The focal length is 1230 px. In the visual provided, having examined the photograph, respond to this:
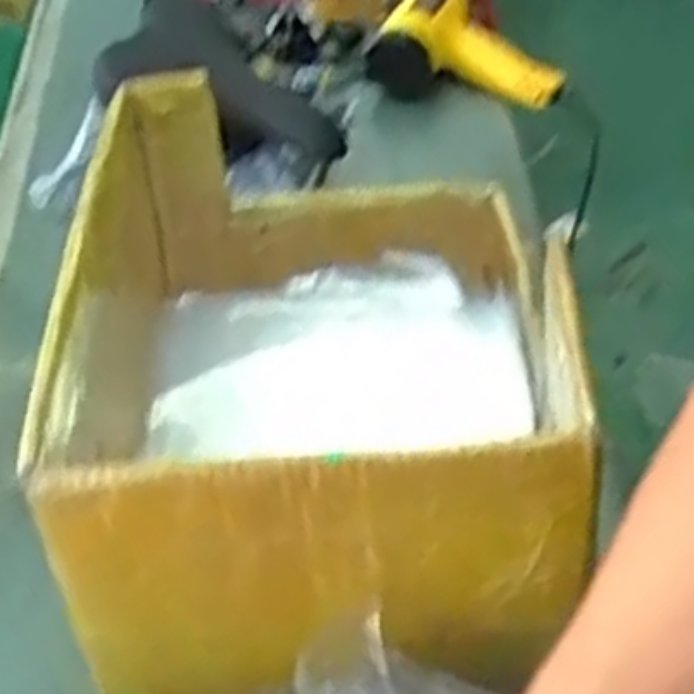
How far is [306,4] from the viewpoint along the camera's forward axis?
1415 millimetres

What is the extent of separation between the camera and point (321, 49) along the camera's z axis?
1362mm

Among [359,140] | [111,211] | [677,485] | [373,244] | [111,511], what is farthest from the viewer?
[359,140]

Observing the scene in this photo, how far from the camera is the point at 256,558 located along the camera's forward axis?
2.084 feet

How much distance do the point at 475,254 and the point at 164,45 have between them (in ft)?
1.475

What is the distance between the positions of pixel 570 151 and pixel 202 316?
1.717m

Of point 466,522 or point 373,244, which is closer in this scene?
point 466,522

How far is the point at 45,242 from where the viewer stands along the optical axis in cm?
118.5

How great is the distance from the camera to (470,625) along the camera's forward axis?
2.247 feet

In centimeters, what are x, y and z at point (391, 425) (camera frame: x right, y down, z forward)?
(3.5, 6.2, 97.3)

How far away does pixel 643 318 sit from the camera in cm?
224.3

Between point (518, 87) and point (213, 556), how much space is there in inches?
30.40

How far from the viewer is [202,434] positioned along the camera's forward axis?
920 millimetres

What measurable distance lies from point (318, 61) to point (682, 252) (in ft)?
3.891

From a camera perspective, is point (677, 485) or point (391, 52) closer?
point (677, 485)

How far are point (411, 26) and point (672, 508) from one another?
37.06 inches

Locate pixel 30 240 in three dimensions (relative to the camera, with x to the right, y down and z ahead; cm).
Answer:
(-30.1, -10.1, 116.2)

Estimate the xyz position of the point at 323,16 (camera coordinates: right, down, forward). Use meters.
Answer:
(-0.027, -0.372, 1.399)

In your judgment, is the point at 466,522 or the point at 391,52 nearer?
the point at 466,522

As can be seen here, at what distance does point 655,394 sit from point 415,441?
125.5cm

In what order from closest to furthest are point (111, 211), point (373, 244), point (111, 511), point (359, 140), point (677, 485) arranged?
point (677, 485)
point (111, 511)
point (111, 211)
point (373, 244)
point (359, 140)

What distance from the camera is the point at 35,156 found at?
4.379 feet

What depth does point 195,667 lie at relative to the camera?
68.6cm
